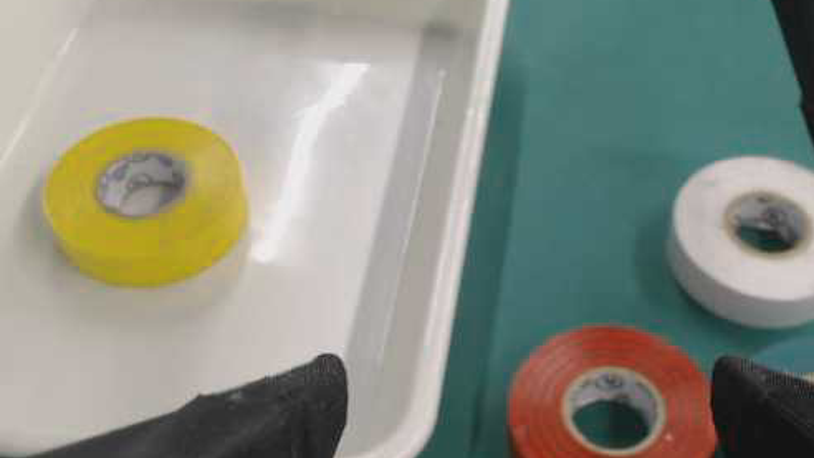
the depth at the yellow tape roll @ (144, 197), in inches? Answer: 16.8 in
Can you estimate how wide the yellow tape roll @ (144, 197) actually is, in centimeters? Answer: 7.2 cm
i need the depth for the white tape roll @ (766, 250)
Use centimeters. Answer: 43.7 cm
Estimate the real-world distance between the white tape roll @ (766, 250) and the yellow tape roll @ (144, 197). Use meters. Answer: 0.256 m
